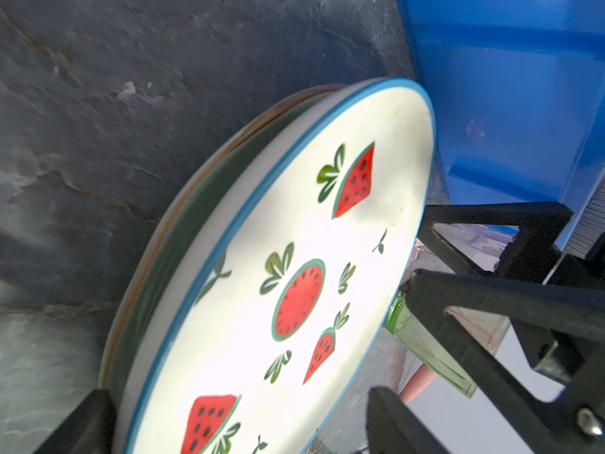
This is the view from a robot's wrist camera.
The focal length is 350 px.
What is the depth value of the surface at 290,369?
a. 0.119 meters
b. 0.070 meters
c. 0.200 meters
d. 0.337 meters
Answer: c
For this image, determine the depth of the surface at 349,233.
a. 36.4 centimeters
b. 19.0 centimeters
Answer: b
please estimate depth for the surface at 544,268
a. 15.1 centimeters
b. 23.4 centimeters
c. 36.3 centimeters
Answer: b
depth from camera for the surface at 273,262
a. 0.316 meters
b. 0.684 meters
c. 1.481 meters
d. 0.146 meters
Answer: d
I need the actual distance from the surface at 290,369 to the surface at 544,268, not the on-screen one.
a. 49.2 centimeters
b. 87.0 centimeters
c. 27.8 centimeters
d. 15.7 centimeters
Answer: d
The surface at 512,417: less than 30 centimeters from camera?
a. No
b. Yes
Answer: b
